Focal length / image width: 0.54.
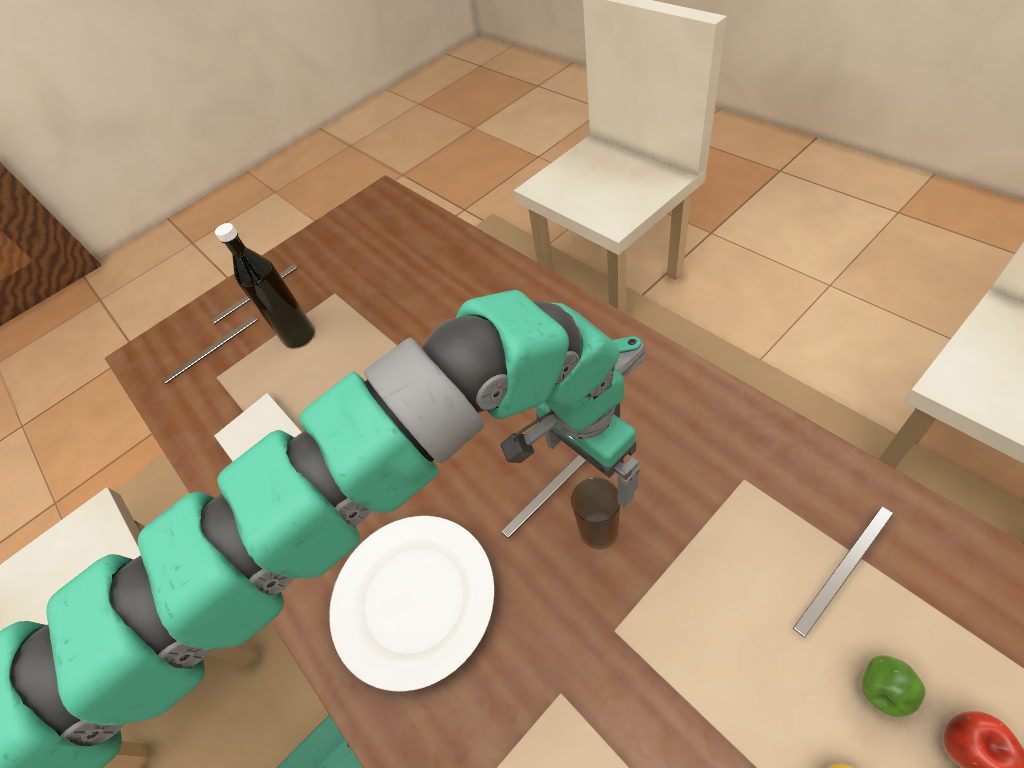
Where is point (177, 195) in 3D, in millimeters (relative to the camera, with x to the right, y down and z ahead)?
(-1791, -1009, 3027)

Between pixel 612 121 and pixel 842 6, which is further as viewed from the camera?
pixel 842 6

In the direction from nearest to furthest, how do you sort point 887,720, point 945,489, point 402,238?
point 887,720 → point 402,238 → point 945,489

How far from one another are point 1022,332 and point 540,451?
1.19 metres

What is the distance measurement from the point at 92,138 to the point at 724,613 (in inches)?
129.06

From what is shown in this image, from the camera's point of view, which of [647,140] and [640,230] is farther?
[647,140]

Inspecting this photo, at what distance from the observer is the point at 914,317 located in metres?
1.92

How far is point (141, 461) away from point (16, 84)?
173.0 centimetres

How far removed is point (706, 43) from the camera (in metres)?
1.51

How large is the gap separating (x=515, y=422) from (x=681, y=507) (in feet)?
1.07

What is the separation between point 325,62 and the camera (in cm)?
319.4

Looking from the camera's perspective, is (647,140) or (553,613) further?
(647,140)

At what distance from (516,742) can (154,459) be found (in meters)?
1.89

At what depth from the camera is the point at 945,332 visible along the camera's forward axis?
1866mm

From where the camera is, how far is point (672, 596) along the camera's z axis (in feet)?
2.70

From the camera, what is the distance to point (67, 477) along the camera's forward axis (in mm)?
2103

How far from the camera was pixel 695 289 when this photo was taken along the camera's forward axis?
2150 mm

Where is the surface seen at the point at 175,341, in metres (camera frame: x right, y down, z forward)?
(-0.792, -0.100, 1.330)

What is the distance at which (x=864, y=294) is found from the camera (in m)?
2.01

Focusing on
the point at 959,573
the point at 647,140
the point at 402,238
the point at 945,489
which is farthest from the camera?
the point at 647,140

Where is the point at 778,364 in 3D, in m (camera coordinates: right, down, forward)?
(0.894, -0.065, 1.897)

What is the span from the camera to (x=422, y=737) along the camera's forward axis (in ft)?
2.53

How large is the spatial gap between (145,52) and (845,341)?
322.7 cm
